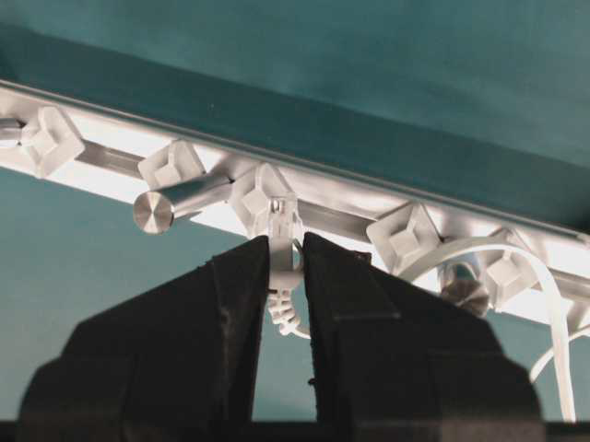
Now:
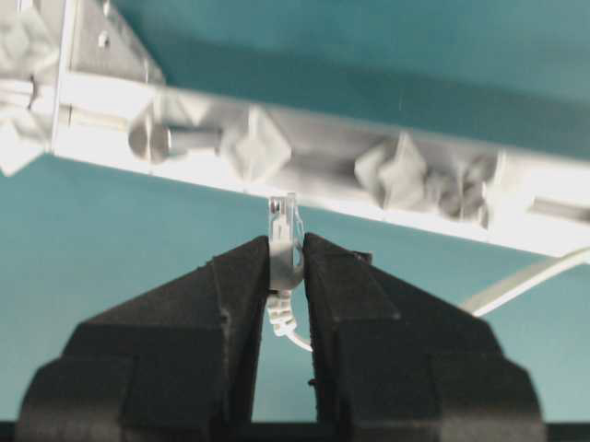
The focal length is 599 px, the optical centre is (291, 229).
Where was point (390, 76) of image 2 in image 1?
[204, 76]
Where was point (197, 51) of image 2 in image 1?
[33, 39]
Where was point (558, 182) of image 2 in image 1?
[321, 194]
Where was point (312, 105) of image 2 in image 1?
[133, 99]
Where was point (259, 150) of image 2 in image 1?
[51, 143]
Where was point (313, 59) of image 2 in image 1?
[136, 54]
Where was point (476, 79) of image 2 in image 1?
[282, 84]
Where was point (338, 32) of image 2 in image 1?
[158, 30]
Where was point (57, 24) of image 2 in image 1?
out of view
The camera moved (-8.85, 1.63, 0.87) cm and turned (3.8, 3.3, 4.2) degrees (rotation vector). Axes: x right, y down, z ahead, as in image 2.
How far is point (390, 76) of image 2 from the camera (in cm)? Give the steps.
Same point in image 1: (204, 76)
Lens distortion: small
With the camera's turn undone = (204, 76) rotated by (-3.8, -3.3, -4.2) degrees = (160, 124)
Disparity in x = 160 - 390 = -230 px
Pixels from centre = 160 - 291 = -131 px
Depth = (focal length × move right - pixels from centre × move ahead) / disparity = (599 × (-8.85) - (-131) × 0.87) / (-230) = (-5301.15 - (-113.97)) / (-230) = -5187.18 / (-230) = 22.6 cm
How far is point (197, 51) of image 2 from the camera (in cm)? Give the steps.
Same point in image 1: (33, 39)
Lens distortion: small
With the camera's turn undone = (33, 39) rotated by (-3.8, -3.3, -4.2) degrees = (-16, 98)
Disparity in x = -16 - 197 = -213 px
Pixels from centre = -16 - 291 = -307 px
Depth = (focal length × move right - pixels from centre × move ahead) / disparity = (599 × (-8.85) - (-307) × 0.87) / (-213) = (-5301.15 - (-267.09)) / (-213) = -5034.06 / (-213) = 23.6 cm
